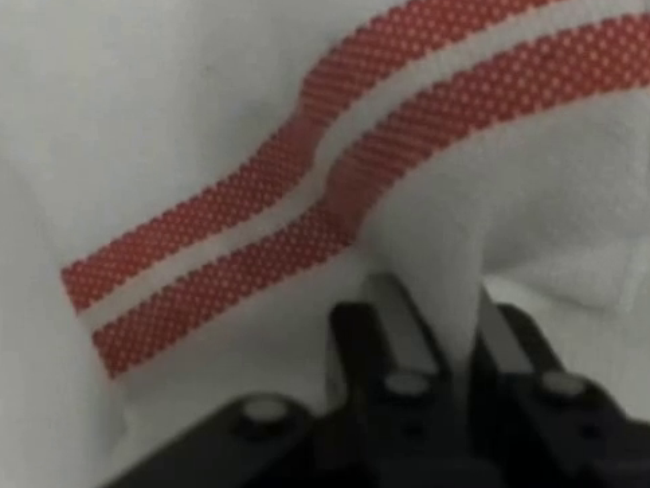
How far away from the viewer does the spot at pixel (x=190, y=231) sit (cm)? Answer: 19.5 cm from the camera.
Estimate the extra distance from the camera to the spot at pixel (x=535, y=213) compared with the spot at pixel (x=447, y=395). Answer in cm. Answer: Roughly 3.7 cm farther from the camera.
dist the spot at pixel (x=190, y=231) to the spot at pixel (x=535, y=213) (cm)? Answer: They're about 6.8 cm apart.
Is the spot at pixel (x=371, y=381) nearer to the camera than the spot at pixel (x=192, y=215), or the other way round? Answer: Should be the spot at pixel (x=371, y=381).
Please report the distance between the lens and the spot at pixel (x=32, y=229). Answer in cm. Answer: Estimated at 22.4 cm.
